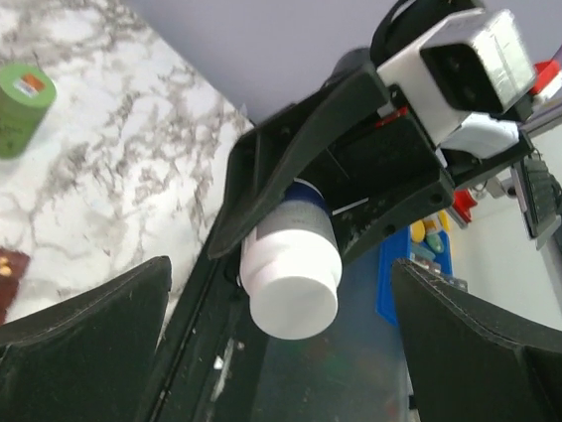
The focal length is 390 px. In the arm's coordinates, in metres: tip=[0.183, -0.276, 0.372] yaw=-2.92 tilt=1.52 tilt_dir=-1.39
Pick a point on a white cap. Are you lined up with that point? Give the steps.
White cap: at (293, 294)
Spot straight below the gripper: (20, 398)
Gap right in the picture ≈ 0.021 m
Gap up in the picture ≈ -0.002 m
Picture right, in the arm's axes = (cos(yaw), sin(yaw)) = (cos(-2.92), sin(-2.92)) = (-0.976, -0.220)
Picture up, in the arm's axes = (-sin(yaw), cos(yaw)) = (0.220, -0.976)
Move = gap right × picture right + gap up × picture up = 0.021 × (-0.976, -0.220) + (-0.002) × (0.220, -0.976) = (-0.021, -0.003) m
New position = tip + move = (0.183, -0.276) + (-0.021, -0.003) = (0.162, -0.279) m
Length of the move = √((-0.021)² + (-0.003)²) = 0.021 m
Lined up (within 0.02 m)? 0.021 ≥ 0.02, so no
